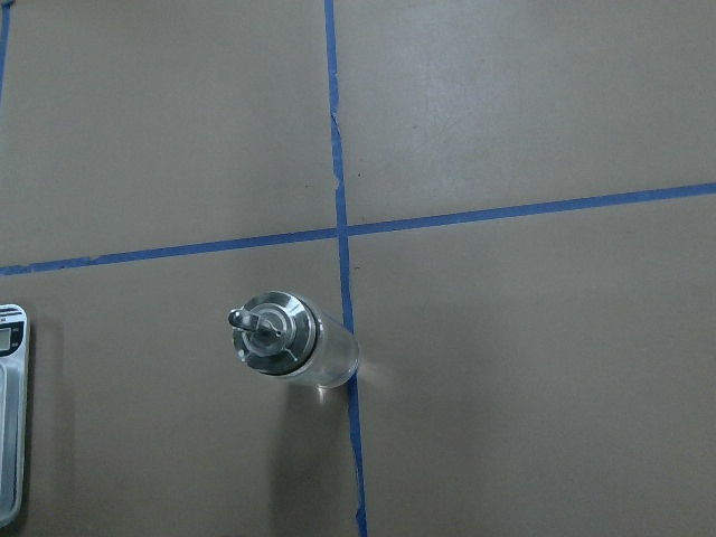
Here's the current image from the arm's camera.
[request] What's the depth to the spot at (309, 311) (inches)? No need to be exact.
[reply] It's 13 in away.
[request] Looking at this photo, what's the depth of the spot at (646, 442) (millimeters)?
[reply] It's roughly 429 mm from the lens.
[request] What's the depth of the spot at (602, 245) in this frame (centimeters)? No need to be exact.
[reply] I'd estimate 47 cm.
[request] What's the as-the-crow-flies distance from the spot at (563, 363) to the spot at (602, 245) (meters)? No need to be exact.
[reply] Best guess: 0.11 m.
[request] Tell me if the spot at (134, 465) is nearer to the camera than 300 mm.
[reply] Nope
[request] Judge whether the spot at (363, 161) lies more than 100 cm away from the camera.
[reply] Nope
